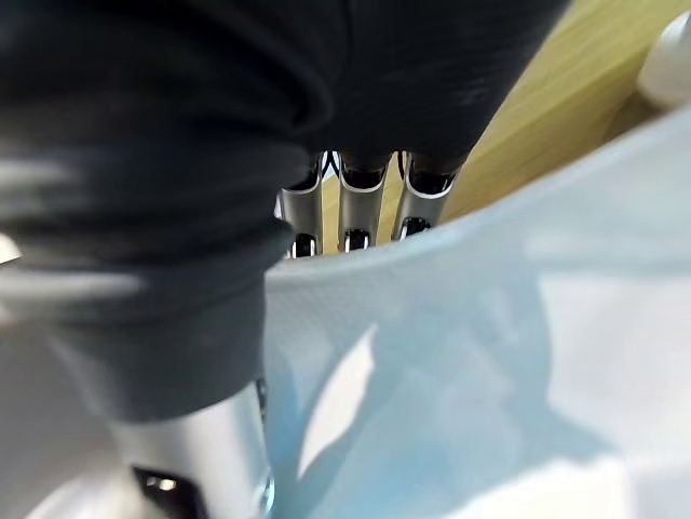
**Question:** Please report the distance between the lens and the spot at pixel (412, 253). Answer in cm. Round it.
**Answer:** Depth: 12 centimeters.

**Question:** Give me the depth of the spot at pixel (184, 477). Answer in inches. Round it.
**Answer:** Maybe 2 inches.

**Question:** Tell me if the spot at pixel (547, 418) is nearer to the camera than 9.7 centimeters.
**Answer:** no

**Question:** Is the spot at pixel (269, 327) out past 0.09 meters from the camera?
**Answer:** yes

